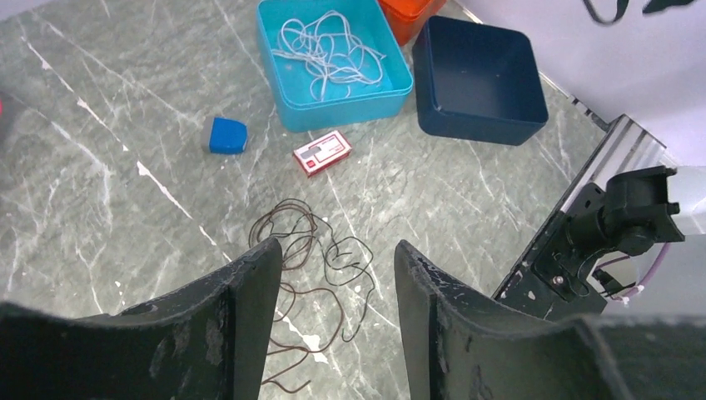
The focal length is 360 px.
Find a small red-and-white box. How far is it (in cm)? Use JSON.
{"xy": [327, 150], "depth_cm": 47.7}
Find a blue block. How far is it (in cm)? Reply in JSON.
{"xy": [224, 137], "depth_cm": 44.7}
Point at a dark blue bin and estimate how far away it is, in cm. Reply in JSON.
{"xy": [481, 103], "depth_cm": 58.7}
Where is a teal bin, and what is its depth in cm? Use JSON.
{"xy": [374, 102], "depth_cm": 48.6}
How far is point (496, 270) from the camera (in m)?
0.483
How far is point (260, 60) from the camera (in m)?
0.526
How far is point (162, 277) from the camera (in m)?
0.394
